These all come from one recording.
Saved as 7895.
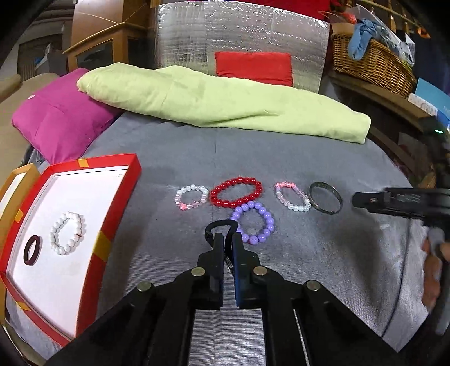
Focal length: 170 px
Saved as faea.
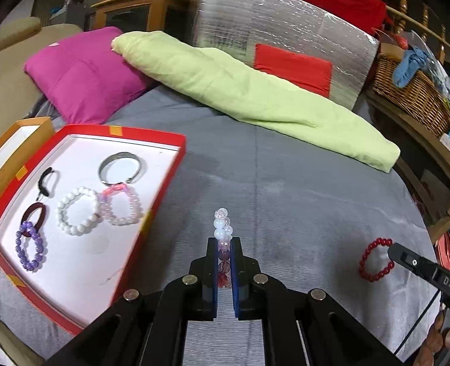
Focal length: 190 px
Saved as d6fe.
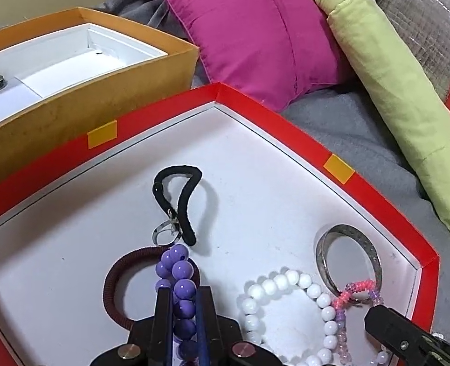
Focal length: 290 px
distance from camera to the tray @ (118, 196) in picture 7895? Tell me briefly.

Approximately 6.9 inches.

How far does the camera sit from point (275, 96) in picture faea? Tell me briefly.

Approximately 16.6 inches.

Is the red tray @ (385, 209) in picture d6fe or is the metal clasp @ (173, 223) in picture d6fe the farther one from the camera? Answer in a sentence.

The red tray is the farther one.

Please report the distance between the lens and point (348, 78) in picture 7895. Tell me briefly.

21.6 inches or so.

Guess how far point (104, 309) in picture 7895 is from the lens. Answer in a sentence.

The camera is 4.3 inches from point (104, 309) in picture 7895.

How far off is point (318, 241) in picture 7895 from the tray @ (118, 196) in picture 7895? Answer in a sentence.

The distance is about 9.6 inches.

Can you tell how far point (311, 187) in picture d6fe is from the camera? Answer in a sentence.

It's roughly 9.4 inches from the lens.

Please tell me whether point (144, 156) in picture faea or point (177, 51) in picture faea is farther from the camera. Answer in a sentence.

I'd go with point (177, 51) in picture faea.

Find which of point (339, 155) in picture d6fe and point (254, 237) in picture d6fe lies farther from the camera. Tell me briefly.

Point (339, 155) in picture d6fe.

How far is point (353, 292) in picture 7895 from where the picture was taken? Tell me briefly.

Close to 5.0 inches.

